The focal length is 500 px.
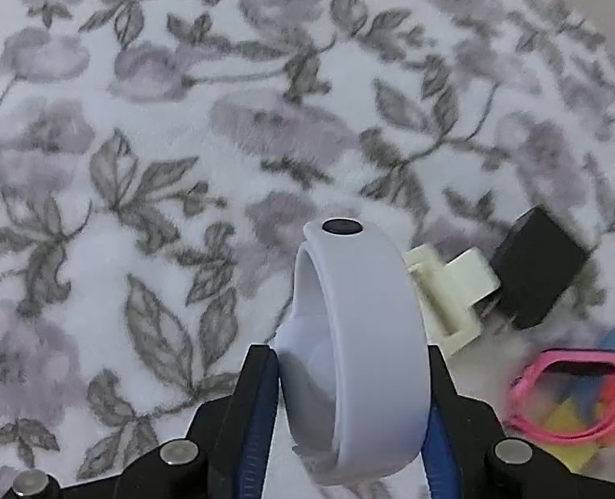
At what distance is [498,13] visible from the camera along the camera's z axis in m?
0.332

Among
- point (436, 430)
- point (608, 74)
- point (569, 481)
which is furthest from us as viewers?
point (608, 74)

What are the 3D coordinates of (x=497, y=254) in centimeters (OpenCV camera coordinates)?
(9.6, 0.3, 23.8)

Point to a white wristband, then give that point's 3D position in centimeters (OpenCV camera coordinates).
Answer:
[362, 357], at (1.0, 1.9, 8.6)

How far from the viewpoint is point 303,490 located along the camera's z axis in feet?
0.663

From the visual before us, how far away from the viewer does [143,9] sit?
0.286 meters

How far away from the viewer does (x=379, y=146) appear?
26.3 cm

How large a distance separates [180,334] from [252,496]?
0.492 ft

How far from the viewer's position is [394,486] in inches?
8.18

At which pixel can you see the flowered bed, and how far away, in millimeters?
[36, 132], 243 millimeters

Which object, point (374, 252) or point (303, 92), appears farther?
point (303, 92)

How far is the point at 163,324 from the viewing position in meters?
0.220

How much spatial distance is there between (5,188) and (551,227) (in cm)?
29.0

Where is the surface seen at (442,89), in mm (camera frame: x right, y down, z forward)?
(84, -100, 292)

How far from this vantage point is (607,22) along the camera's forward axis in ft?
1.190

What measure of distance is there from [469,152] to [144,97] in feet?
0.622

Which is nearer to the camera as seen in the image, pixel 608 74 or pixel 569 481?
pixel 569 481

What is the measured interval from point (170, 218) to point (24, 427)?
125mm

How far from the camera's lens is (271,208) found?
247mm
